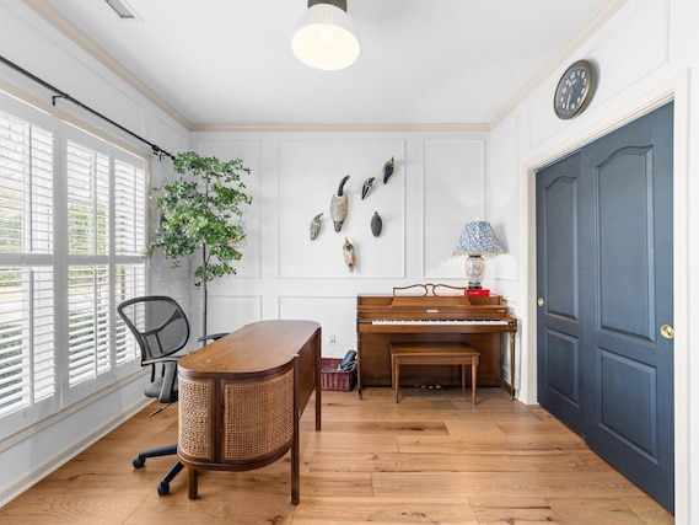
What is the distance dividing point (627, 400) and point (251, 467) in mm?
2033

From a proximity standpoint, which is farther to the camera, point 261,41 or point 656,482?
point 261,41

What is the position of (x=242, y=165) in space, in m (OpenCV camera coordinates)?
(-1.13, -1.03, 3.75)

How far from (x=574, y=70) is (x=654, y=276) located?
142 centimetres

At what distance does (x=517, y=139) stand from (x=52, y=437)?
3.98 m

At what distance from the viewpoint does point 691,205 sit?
1.50 metres

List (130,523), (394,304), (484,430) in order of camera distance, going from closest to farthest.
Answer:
(130,523), (484,430), (394,304)

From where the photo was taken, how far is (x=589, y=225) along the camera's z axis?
2289 millimetres

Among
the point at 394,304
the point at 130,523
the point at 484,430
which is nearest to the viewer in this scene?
the point at 130,523

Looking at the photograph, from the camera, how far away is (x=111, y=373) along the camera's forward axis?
2.54 m

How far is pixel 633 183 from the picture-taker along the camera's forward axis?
6.23 feet

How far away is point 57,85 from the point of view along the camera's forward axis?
6.88 ft

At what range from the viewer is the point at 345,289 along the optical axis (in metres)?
3.72

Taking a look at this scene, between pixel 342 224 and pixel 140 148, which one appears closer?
pixel 140 148

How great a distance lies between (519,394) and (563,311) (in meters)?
0.94

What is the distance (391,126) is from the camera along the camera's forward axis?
11.9 ft

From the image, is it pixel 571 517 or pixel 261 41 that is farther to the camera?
pixel 261 41

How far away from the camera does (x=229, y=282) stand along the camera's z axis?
12.3 feet

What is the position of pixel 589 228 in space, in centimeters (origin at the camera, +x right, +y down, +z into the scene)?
(157, -23, 229)

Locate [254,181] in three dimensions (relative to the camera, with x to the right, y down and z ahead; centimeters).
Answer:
(-101, -87, 376)

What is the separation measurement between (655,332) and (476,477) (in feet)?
3.98

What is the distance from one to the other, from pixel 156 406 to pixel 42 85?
2427mm

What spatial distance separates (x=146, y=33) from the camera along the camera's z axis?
2.23m
